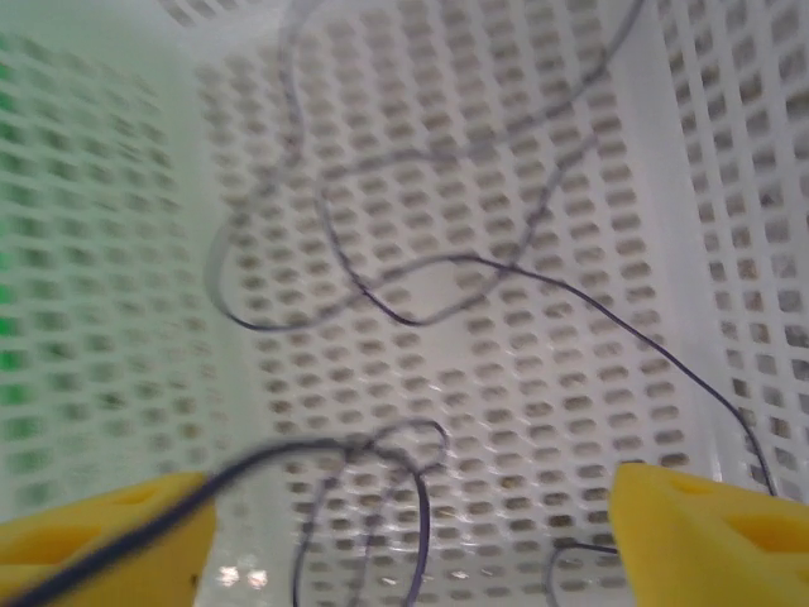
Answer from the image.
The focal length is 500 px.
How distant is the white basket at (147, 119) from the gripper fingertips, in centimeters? 19.5 centimeters.
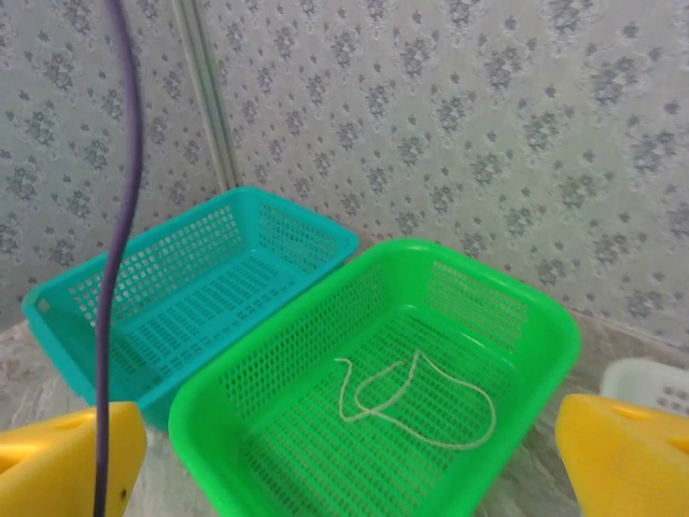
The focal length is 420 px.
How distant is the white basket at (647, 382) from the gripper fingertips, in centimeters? 40.3 centimeters.
